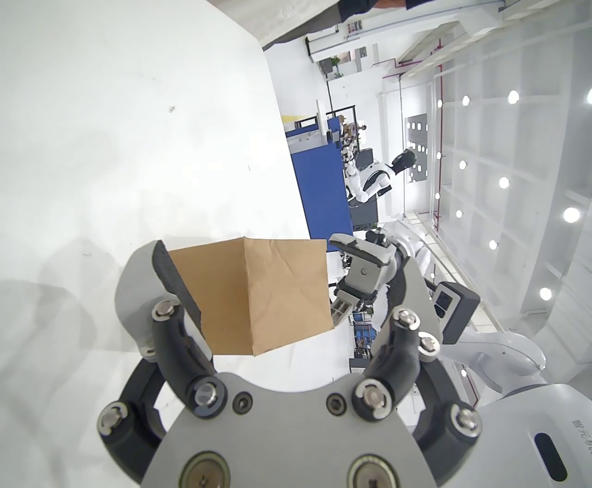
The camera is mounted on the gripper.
**Question:** how far the surface at (x=48, y=254) from the carton at (x=258, y=296)
[A] 12.3 cm
[B] 5.7 cm
**Answer:** A

**Question:** Which is closest to the camera between the surface at (x=74, y=182) and the surface at (x=505, y=378)?
[A] the surface at (x=74, y=182)
[B] the surface at (x=505, y=378)
**Answer:** A

**Question:** Say how much deeper the surface at (x=274, y=159) sits than the surface at (x=48, y=254).
[A] 144.6 cm
[B] 18.7 cm
[C] 37.0 cm
[D] 73.2 cm
**Answer:** C

**Question:** Compute the depth of the carton at (x=258, y=296) in camera coordinates.
[A] 9.8 cm
[B] 16.1 cm
**Answer:** B

**Question:** How far back from the surface at (x=373, y=291) is the surface at (x=325, y=207) along the optical axis?
[A] 93.9 cm
[B] 334.5 cm
[C] 49.8 cm
[D] 177.2 cm
**Answer:** A

